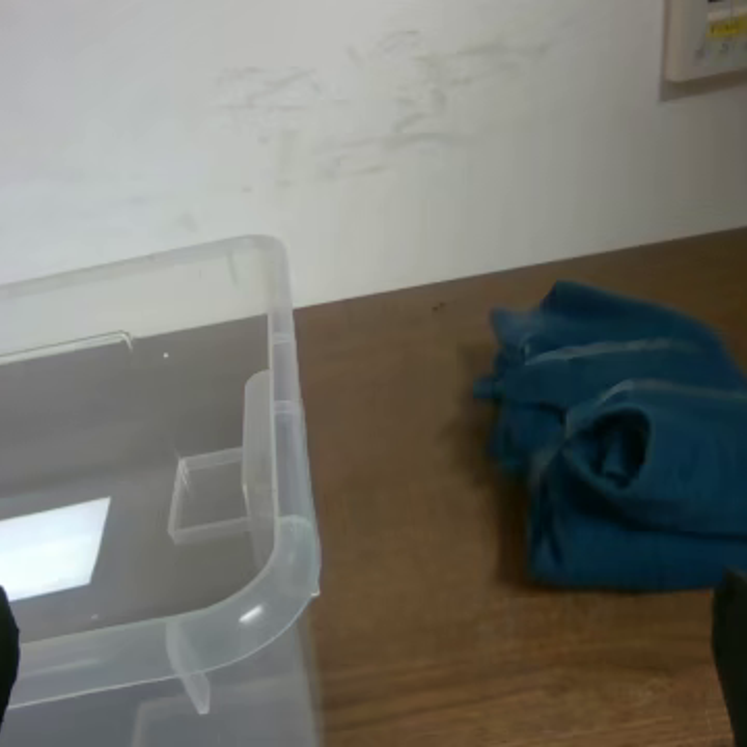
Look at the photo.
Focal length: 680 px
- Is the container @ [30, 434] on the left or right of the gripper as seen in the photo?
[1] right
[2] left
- 2
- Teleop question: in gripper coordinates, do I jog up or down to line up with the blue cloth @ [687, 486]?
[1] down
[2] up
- 1
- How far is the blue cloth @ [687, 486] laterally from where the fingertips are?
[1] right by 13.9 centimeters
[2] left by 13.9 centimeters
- 1
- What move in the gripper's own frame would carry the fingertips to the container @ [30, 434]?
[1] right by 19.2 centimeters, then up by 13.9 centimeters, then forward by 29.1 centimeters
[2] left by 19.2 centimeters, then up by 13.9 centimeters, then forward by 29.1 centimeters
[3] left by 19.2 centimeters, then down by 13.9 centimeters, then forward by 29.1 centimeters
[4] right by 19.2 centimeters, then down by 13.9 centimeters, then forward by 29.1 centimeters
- 3
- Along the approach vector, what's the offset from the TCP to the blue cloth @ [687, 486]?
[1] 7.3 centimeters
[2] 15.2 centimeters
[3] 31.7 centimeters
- 2
